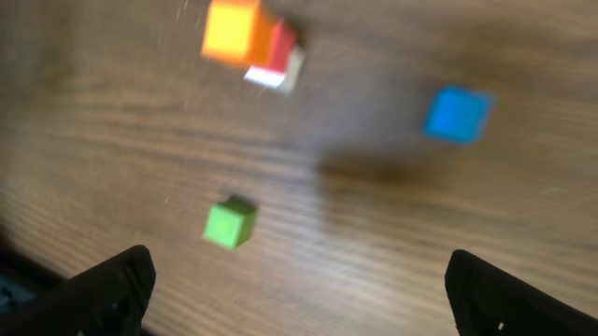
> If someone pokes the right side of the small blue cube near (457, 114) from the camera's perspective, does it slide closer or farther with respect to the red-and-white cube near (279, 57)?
closer
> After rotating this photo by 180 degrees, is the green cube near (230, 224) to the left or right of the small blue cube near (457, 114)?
right
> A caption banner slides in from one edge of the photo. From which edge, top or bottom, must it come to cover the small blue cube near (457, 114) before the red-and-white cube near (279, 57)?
bottom
